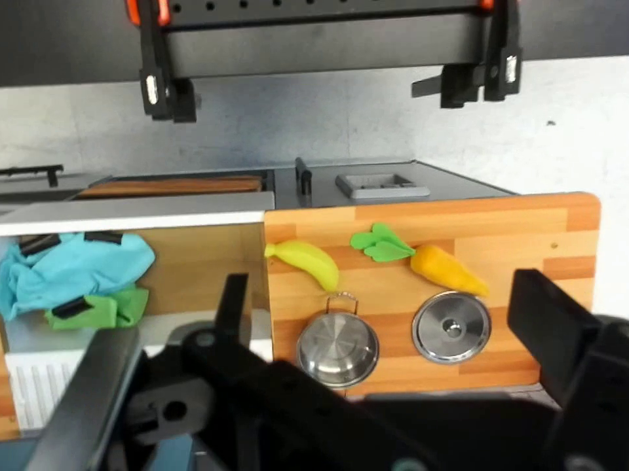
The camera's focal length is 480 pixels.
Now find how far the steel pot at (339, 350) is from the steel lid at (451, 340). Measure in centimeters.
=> 14.0 cm.
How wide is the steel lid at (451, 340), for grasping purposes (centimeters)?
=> 9.6 cm.
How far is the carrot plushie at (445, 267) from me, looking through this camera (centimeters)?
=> 54.9 cm.
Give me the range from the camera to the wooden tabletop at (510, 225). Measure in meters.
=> 0.567 m.
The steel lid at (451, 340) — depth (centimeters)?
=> 59.8 cm.
